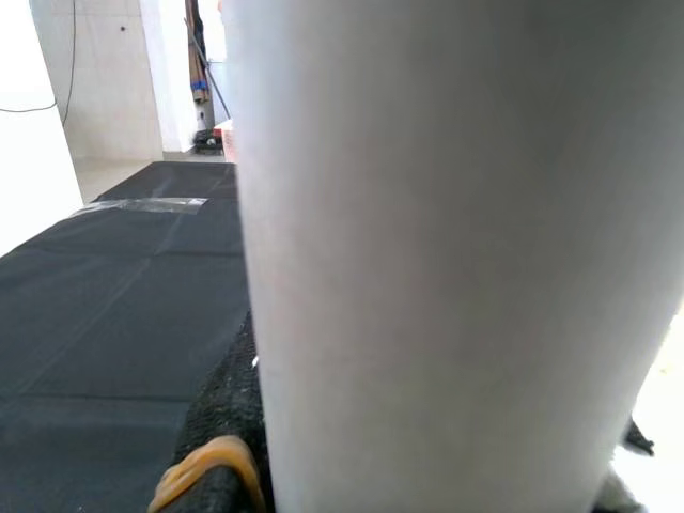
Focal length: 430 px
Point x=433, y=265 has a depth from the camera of 49mm.
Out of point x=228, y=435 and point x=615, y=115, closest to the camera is point x=615, y=115.
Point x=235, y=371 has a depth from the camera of 68mm.
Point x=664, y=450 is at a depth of 64mm.
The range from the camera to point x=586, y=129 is 43mm.
